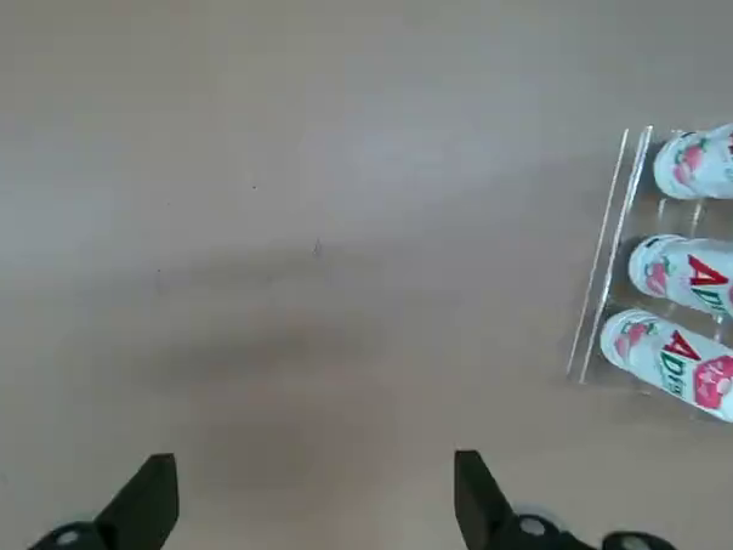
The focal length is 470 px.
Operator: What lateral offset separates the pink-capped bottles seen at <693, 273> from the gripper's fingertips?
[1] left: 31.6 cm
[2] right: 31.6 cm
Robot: [2]
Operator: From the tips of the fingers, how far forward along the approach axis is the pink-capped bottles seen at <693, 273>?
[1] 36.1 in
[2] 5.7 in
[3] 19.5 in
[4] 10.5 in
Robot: [4]
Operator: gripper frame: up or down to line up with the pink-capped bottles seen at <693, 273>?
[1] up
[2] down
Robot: [1]
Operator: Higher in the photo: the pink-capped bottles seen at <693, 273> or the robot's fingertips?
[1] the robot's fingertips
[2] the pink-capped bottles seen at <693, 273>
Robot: [2]
